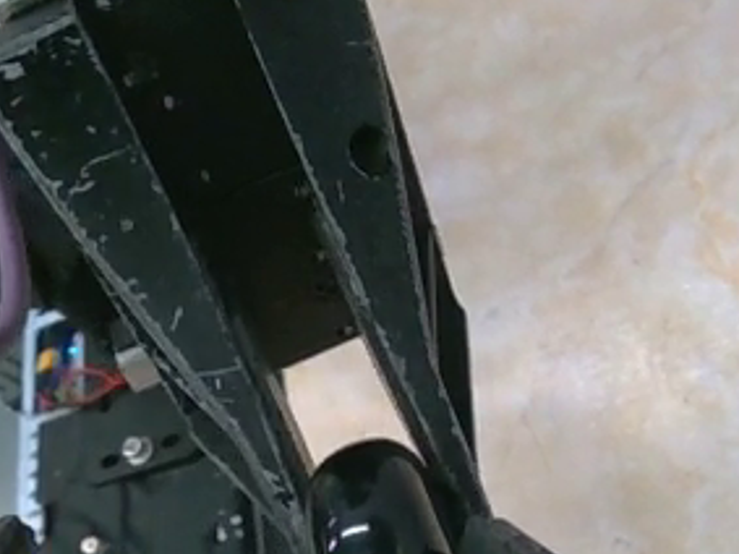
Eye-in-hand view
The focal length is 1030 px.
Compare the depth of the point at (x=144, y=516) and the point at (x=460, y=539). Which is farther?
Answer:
The point at (x=144, y=516)
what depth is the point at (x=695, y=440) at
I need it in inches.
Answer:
14.8 inches
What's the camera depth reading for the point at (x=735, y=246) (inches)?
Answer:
16.0 inches
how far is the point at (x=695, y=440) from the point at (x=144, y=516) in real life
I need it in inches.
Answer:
9.6 inches
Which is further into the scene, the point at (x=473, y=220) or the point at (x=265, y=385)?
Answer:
The point at (x=473, y=220)
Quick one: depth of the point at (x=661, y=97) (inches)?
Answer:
17.7 inches
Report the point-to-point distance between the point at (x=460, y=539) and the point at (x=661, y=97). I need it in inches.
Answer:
13.0 inches
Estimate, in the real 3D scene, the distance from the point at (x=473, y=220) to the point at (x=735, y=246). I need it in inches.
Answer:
4.3 inches
